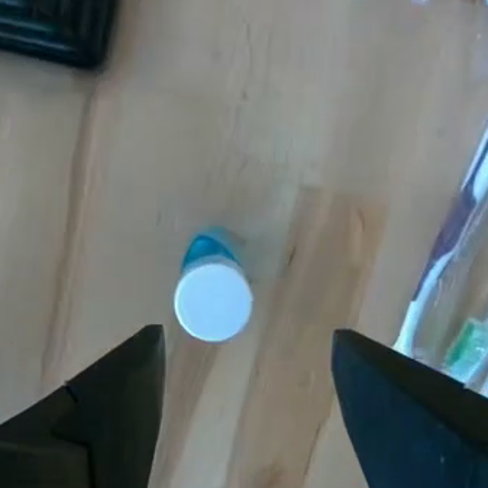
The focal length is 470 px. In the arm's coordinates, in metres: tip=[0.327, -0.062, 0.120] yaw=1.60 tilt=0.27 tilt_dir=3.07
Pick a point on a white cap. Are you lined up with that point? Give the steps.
White cap: pixel (213, 299)
Where the gripper would land: (240, 325)
Error right in the image ≈ -0.007 m
Error up in the image ≈ 0.007 m
Image right, in the arm's axes = (cos(yaw), sin(yaw)) = (cos(1.60), sin(1.60)) = (-0.029, 1.000)
Image up, in the arm's axes = (-sin(yaw), cos(yaw)) = (-1.000, -0.029)
Move = error right × image right + error up × image up = -0.007 × (-0.029, 1.000) + 0.007 × (-1.000, -0.029) = (-0.007, -0.007) m
Goal = tip + move = (0.327, -0.062) + (-0.007, -0.007) = (0.320, -0.069) m
Length of the move = √((-0.007)² + (-0.007)²) = 0.010 m
Lined up (within 0.02 m)? 0.010 < 0.02, so yes
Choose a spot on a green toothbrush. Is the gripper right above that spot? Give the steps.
Green toothbrush: pixel (474, 348)
Where the gripper would land: (240, 325)
Error right in the image ≈ 0.123 m
Error up in the image ≈ -0.032 m
Image right, in the arm's axes = (cos(yaw), sin(yaw)) = (cos(1.60), sin(1.60)) = (-0.029, 1.000)
Image up, in the arm's axes = (-sin(yaw), cos(yaw)) = (-1.000, -0.029)
Move = error right × image right + error up × image up = 0.123 × (-0.029, 1.000) + (-0.032) × (-1.000, -0.029) = (0.028, 0.124) m
Goal = tip + move = (0.327, -0.062) + (0.028, 0.124) = (0.355, 0.062) m
Length of the move = √(0.028² + 0.124²) = 0.127 m
Lined up (within 0.02 m)? 0.127 ≥ 0.02, so no
